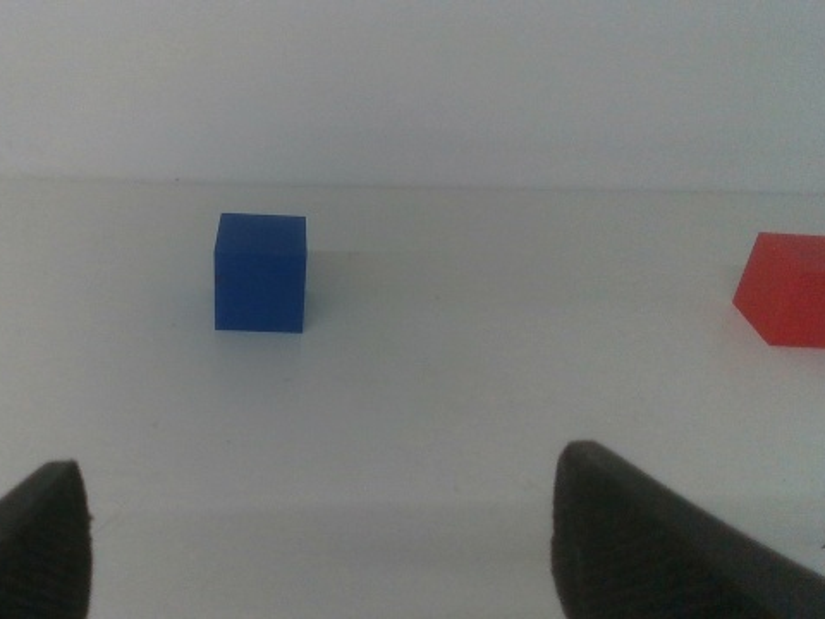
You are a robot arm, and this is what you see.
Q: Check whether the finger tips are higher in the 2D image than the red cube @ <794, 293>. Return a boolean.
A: False.
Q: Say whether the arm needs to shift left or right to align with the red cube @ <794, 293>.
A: I'd say right.
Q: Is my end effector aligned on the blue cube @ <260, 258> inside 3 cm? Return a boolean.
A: false
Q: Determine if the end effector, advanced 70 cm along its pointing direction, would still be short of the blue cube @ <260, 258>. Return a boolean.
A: false
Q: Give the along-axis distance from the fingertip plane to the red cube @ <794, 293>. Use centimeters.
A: Estimated 31.0 cm.
